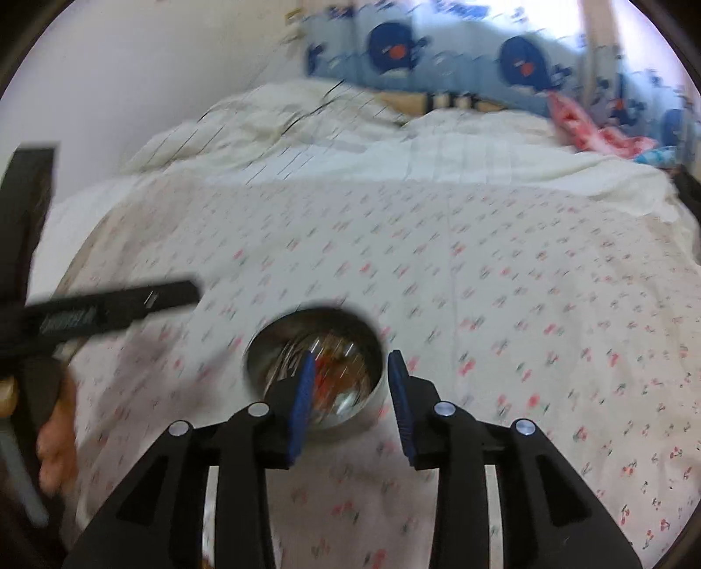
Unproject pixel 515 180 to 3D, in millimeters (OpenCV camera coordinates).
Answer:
(321, -222, 425)

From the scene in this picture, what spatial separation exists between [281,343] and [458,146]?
52.9cm

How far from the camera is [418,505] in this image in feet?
0.413

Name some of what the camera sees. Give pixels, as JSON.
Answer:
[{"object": "tin", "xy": [316, 363]}]

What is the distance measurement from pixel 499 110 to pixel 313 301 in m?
0.917

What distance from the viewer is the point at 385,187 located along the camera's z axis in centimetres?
41.4

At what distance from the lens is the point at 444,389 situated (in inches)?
7.07

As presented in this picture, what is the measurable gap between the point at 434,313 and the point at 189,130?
743 millimetres

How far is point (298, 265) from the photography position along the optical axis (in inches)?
11.96

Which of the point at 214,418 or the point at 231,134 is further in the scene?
the point at 231,134

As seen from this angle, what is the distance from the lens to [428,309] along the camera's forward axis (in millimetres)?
237

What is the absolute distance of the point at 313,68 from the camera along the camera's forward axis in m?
0.745

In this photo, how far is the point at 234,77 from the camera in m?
0.702

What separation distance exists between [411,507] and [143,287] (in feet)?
0.645

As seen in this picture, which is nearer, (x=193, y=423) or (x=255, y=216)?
(x=193, y=423)

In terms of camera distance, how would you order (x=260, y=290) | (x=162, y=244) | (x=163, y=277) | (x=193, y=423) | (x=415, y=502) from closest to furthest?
(x=415, y=502) → (x=193, y=423) → (x=260, y=290) → (x=163, y=277) → (x=162, y=244)

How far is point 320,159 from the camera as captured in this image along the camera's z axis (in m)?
0.548

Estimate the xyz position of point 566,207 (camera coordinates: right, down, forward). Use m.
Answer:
(0.344, -0.140, 0.315)
